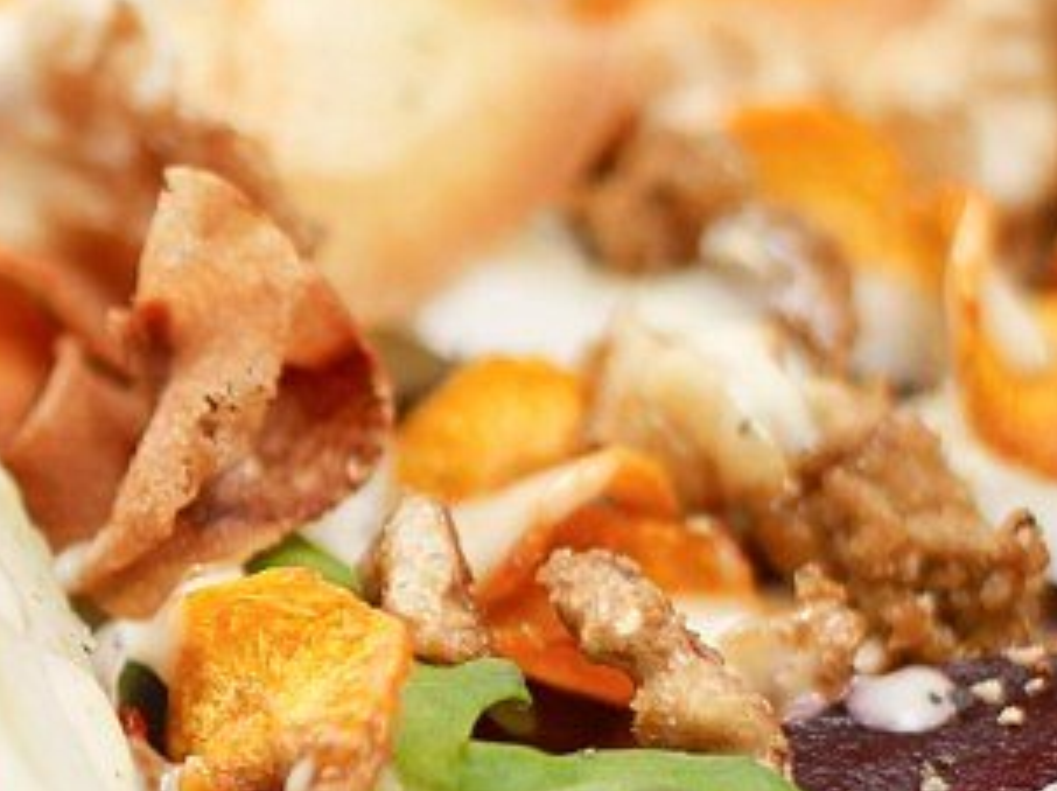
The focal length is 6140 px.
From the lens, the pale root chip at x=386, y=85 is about 346 millimeters away.
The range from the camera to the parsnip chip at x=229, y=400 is 318 millimeters.
